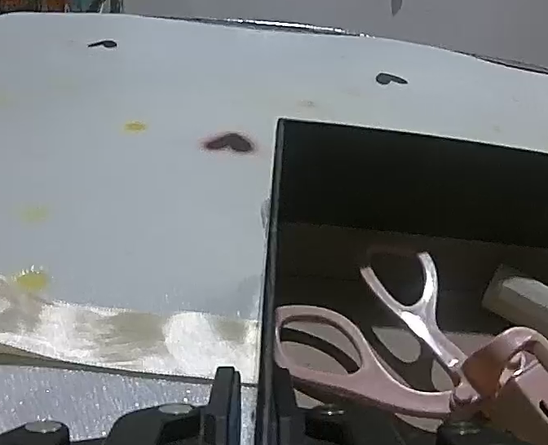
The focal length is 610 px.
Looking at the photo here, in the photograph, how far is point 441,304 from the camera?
0.767 feet

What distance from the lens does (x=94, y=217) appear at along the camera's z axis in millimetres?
280

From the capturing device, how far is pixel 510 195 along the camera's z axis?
235 millimetres

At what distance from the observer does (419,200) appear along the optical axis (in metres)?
0.238

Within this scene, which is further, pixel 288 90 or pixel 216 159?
pixel 288 90

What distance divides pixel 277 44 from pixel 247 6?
0.700 meters

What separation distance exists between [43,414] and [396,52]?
479 millimetres

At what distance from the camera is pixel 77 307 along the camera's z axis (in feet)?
0.730

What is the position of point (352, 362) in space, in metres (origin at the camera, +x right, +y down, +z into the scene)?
(0.027, 0.048, 0.205)

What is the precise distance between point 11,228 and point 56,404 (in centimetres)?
11.1

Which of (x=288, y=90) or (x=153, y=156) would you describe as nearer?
(x=153, y=156)

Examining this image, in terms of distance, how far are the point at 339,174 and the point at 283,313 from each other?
2.26 inches

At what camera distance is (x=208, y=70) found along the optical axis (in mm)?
466

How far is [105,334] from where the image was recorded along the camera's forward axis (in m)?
0.214

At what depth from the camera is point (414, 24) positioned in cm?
116.7

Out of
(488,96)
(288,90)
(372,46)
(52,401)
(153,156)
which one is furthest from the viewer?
(372,46)

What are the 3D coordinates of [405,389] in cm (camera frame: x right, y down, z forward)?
(4.2, 5.3, 18.7)

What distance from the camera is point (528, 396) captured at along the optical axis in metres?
0.160

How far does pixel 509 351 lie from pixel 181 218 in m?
0.167

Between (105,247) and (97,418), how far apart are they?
0.096 metres

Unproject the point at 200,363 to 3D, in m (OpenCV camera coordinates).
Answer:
(-0.026, 0.049, 0.207)

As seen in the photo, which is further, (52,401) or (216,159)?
(216,159)

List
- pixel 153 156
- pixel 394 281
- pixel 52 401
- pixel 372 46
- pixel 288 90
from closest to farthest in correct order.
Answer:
pixel 52 401, pixel 394 281, pixel 153 156, pixel 288 90, pixel 372 46
